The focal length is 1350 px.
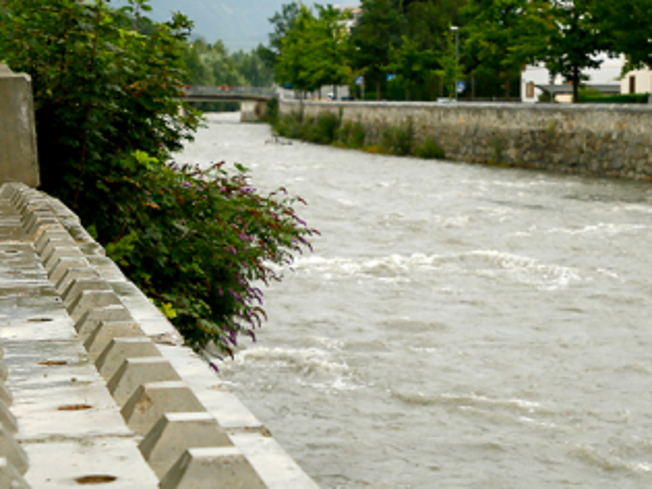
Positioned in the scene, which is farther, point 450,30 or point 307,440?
point 450,30

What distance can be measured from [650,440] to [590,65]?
165 ft

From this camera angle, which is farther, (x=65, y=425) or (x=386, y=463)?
(x=386, y=463)

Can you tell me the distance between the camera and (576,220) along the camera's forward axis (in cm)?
2498

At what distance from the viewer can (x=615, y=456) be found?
879 cm

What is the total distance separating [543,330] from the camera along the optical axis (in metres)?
13.6

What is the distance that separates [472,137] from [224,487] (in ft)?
149

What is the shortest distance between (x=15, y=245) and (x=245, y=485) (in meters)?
3.85

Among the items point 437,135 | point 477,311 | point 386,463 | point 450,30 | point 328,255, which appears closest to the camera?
point 386,463

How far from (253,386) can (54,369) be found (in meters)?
7.65

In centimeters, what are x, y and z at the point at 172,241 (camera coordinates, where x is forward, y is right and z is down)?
(951, -106, -2)

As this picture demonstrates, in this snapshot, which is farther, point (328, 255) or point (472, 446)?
point (328, 255)

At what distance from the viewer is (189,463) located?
2.36 metres

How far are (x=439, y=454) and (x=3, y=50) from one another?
4291mm

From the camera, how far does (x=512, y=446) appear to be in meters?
9.12

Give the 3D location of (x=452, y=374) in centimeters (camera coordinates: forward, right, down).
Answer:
(1147, 108, 111)

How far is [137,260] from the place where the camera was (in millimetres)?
8944

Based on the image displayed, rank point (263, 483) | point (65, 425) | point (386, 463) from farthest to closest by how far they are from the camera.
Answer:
point (386, 463), point (65, 425), point (263, 483)

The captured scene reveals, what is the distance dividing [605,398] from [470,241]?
447 inches

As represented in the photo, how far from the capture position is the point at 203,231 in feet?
32.2

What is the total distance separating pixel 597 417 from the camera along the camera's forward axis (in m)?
9.87

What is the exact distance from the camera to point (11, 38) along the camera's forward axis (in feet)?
33.3

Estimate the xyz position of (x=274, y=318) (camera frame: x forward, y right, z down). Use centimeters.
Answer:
(1441, -54, 78)
